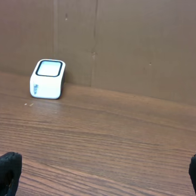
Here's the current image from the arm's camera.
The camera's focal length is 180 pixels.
### Please give distance of the brown cardboard wall located at (x=152, y=49) from the spot at (x=7, y=177).
[1] 555 mm
[2] 1171 mm
[3] 2471 mm
[1] 555 mm

### what is distance of the brown cardboard wall located at (x=152, y=49) to the camera
[1] 558 mm
[2] 852 mm
[1] 558 mm

### Please compare the spot at (x=78, y=128) and the spot at (x=144, y=40) and say which is nearer to the camera.
[1] the spot at (x=144, y=40)
[2] the spot at (x=78, y=128)
[2] the spot at (x=78, y=128)

### What's the distance from my viewpoint to the spot at (x=190, y=96)?
[1] 1794 mm
[2] 1026 mm
[3] 587 mm
[3] 587 mm

### The spot at (x=7, y=177) and the spot at (x=177, y=164): which is further from the camera?
[1] the spot at (x=177, y=164)
[2] the spot at (x=7, y=177)
[1] the spot at (x=177, y=164)

### What's the camera's distance to the spot at (x=84, y=23)?
[1] 576 mm
[2] 346 mm
[1] 576 mm

### What is the true 3D distance from the spot at (x=177, y=164) to the spot at (x=78, y=128)?
[1] 228 mm
[2] 119 mm
[1] 228 mm

